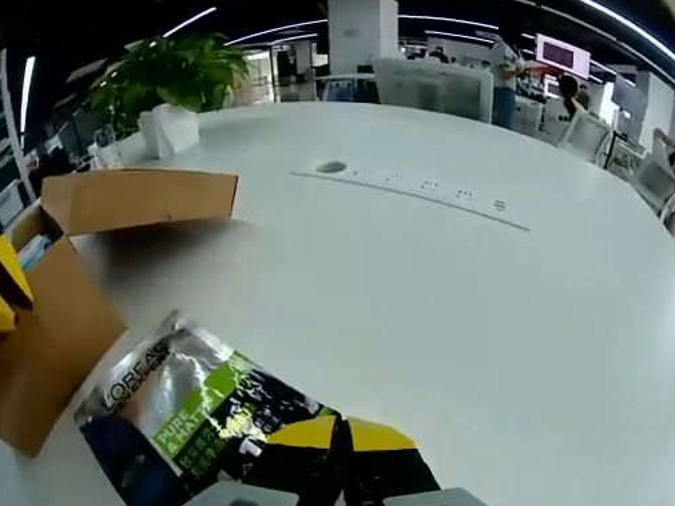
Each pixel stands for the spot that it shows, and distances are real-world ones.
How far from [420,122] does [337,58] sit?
5.158 meters

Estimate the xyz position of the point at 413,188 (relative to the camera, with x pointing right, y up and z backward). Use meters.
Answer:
(0.085, 0.073, -0.304)

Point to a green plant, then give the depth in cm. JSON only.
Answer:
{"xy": [175, 76], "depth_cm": 43.4}

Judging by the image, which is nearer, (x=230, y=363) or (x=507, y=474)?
(x=507, y=474)

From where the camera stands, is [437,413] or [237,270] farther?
[237,270]

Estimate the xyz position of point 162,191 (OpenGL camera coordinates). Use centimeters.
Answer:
(-12.5, 4.8, -17.2)

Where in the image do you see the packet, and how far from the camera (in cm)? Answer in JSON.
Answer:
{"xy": [187, 410], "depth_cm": 11.8}

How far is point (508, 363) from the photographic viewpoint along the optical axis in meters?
0.133

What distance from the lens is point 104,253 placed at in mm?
254

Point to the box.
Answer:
(47, 303)

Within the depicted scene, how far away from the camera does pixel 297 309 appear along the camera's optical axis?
0.177 m

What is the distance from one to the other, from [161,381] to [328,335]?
0.108 meters

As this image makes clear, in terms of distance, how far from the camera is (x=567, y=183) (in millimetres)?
358

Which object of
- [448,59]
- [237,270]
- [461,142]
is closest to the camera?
[237,270]

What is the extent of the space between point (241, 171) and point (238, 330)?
28.6 cm

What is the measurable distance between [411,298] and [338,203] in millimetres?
138

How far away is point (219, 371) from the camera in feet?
0.455

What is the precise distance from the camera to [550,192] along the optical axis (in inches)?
12.50

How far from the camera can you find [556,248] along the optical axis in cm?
21.6

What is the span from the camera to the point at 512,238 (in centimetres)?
22.9
